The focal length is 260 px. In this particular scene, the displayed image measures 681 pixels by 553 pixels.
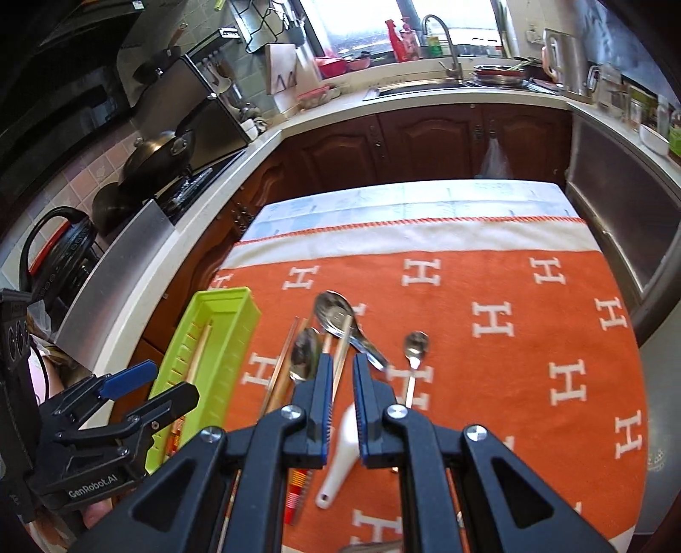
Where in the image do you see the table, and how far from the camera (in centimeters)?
(383,200), 45.2 centimeters

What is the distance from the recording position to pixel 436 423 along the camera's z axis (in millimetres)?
205

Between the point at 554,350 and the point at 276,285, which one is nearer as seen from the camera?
the point at 554,350

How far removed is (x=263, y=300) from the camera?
377 mm

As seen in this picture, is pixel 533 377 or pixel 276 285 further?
pixel 276 285

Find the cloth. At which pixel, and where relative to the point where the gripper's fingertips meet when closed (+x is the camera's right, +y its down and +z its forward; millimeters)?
(532, 340), offset (198, 13, 86)

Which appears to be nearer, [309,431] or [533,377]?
[309,431]

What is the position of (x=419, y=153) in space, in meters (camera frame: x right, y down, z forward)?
(0.271, -0.492, 0.791)

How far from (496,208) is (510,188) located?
0.086 metres

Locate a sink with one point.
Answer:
(426, 87)

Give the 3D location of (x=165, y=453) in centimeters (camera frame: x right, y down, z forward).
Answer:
(-24.6, 22.3, 25.0)

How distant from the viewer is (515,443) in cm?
16.4

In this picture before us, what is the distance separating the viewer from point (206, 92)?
0.564 metres

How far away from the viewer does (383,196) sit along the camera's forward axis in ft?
1.513

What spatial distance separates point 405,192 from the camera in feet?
1.480

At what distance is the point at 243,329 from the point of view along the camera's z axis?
319 millimetres

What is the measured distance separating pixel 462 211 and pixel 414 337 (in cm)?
24.4

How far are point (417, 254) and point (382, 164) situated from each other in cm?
66.1

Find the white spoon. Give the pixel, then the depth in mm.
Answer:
(341, 464), 198 mm

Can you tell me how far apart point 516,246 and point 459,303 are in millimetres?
131

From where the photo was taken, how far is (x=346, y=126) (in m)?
0.756
